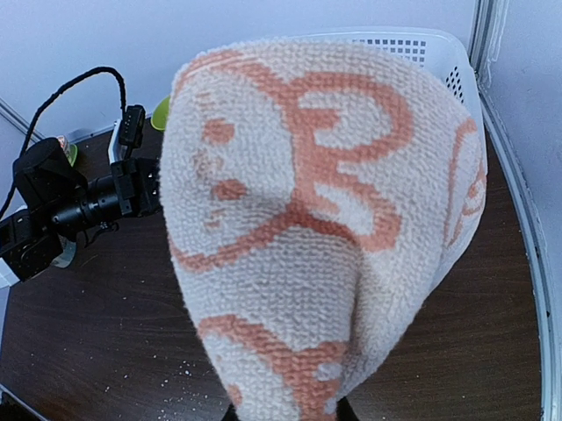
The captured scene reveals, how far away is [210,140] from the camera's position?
6.2 centimetres

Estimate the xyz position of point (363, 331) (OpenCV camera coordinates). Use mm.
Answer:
(18, 28, 63)

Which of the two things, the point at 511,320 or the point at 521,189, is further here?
the point at 521,189

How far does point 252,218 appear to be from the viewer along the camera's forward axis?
6.1cm

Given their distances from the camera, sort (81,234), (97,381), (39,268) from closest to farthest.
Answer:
(39,268)
(97,381)
(81,234)

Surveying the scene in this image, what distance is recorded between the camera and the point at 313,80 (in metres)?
0.055

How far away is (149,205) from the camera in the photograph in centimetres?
32.6

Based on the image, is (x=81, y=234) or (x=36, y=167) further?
(x=81, y=234)

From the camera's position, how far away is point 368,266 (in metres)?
0.061

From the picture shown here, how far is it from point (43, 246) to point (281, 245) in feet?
1.180

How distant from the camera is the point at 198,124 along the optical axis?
0.201ft

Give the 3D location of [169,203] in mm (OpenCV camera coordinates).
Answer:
(-27, -1, 66)

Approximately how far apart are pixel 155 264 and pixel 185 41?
41.4 cm

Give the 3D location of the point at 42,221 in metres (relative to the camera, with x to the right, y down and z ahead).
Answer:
(-0.291, 0.015, 0.275)

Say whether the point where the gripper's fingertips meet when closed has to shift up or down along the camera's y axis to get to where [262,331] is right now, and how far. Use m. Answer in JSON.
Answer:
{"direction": "up", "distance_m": 0.031}

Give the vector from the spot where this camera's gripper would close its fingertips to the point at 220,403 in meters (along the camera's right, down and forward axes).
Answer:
(-0.086, 0.200, 0.233)

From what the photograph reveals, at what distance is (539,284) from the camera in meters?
0.279

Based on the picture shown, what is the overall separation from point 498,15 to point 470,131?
528 mm

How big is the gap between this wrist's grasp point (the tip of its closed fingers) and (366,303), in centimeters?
4.7

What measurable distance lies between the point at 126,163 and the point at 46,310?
45.0 cm

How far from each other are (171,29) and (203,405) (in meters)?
0.625

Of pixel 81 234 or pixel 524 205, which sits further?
pixel 81 234

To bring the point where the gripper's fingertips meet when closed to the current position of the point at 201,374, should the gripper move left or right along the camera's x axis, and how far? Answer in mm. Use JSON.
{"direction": "left", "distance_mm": 115}

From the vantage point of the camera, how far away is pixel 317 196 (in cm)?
6.0

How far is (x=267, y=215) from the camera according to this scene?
0.199ft

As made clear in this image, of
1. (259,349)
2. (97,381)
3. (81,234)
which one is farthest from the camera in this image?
(81,234)

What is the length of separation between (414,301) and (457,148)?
0.037 m
